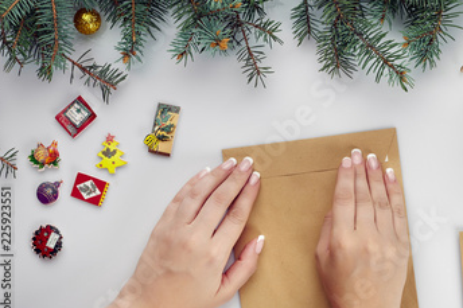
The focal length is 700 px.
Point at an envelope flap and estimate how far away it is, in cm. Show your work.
Location: (315, 152)
Edges: (225, 155), (396, 141)
Size in pixels = sqrt((396 - 225)^2 + (155 - 141)^2) = 172 px
True size: about 15.9 cm
Depth = focal length * true size / size in pixels = 700 * 15.9 / 172 = 64.7 cm
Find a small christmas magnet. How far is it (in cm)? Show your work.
Location: (163, 129)
Edges: (156, 154), (170, 105)
Size in pixels = sqrt((170 - 156)^2 + (154 - 105)^2) = 51 px
True size: about 4.7 cm
Depth = focal length * true size / size in pixels = 700 * 4.7 / 51 = 64.5 cm
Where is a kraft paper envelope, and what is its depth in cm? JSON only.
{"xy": [300, 232], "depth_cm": 65.5}
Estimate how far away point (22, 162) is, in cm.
67.4
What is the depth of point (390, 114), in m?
0.65
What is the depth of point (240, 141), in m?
0.66
